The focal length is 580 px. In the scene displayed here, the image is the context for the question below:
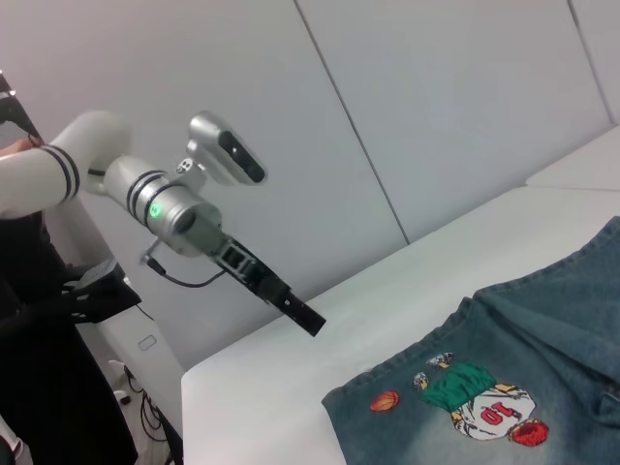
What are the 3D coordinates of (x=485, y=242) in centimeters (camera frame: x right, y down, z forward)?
(22.4, 1.2, 77.8)

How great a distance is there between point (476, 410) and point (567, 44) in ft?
2.277

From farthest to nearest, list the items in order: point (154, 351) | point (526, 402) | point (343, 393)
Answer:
point (154, 351), point (343, 393), point (526, 402)

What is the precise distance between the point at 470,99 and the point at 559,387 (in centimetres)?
58.3

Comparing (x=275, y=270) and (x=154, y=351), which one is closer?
(x=275, y=270)

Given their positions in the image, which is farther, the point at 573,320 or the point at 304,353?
the point at 304,353

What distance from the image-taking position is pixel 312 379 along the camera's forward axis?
2.121 feet

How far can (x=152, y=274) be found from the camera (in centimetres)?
85.5

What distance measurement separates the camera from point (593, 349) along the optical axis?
421 millimetres

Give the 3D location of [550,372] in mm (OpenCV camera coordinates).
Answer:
(177, 105, 447)

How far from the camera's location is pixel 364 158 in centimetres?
89.2

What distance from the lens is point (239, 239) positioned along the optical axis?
0.874m

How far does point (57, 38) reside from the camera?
772 millimetres

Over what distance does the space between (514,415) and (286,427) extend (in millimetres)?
232

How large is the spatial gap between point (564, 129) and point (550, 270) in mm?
438

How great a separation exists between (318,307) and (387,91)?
13.31 inches

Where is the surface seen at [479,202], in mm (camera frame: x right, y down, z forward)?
(262, -50, 947)

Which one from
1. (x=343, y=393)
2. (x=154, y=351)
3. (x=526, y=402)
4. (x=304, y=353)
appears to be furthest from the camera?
(x=154, y=351)

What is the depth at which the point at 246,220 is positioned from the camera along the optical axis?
0.870 meters

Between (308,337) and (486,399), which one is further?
(308,337)

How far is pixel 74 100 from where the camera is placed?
790 millimetres

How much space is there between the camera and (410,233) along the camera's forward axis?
3.056ft

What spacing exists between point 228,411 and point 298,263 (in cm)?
28.4
